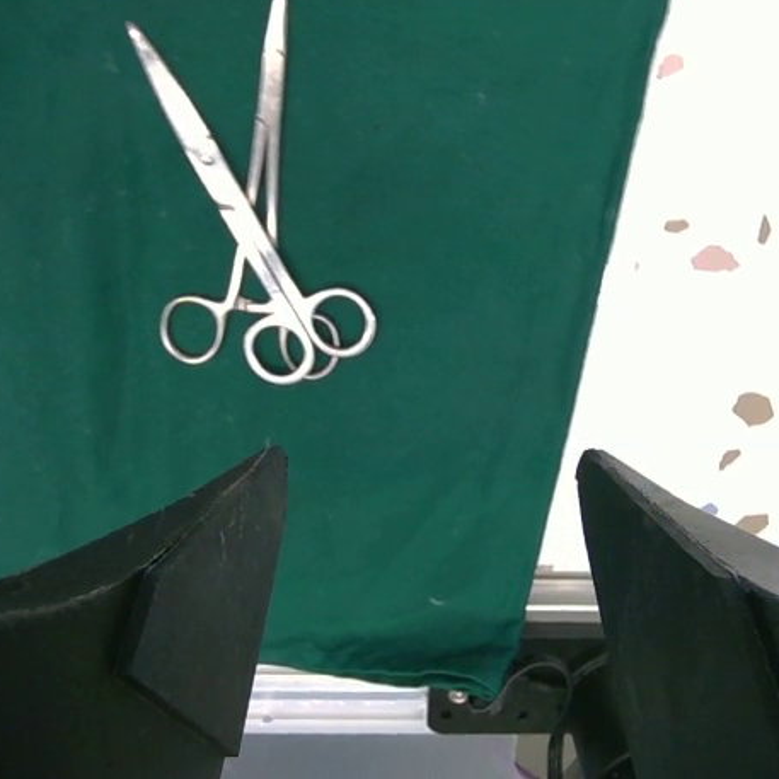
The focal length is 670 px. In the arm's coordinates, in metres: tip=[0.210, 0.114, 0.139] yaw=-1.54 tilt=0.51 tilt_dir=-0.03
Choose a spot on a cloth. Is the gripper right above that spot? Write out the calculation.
Cloth: at (464, 106)
Where the gripper would land: (423, 316)
Offset right in the image: about 0.014 m
Offset up in the image: about 0.079 m
Image right, in the arm's axes = (cos(yaw), sin(yaw)) = (cos(-1.54), sin(-1.54)) = (0.031, -1.000)
Image up, in the arm's axes = (-sin(yaw), cos(yaw)) = (1.000, 0.031)
Move = offset right * image right + offset up * image up = 0.014 * (0.031, -1.000) + 0.079 * (1.000, 0.031) = (0.079, -0.012) m
Target = tip + move = (0.210, 0.114) + (0.079, -0.012) = (0.289, 0.102) m
Distance to move = sqrt(0.079^2 + (-0.012)^2) = 0.080 m
Lined up (within 0.02 m)? 0.080 >= 0.02, so no
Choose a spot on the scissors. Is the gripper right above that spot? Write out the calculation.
Scissors: at (290, 311)
Where the gripper would land: (423, 316)
Offset right in the image: about -0.053 m
Offset up in the image: about 0.004 m
Image right, in the arm's axes = (cos(yaw), sin(yaw)) = (cos(-1.54), sin(-1.54)) = (0.031, -1.000)
Image up, in the arm's axes = (-sin(yaw), cos(yaw)) = (1.000, 0.031)
Move = offset right * image right + offset up * image up = -0.053 * (0.031, -1.000) + 0.004 * (1.000, 0.031) = (0.002, 0.053) m
Target = tip + move = (0.210, 0.114) + (0.002, 0.053) = (0.212, 0.167) m
Distance to move = sqrt(0.002^2 + 0.053^2) = 0.053 m
Lined up (within 0.02 m)? 0.053 >= 0.02, so no
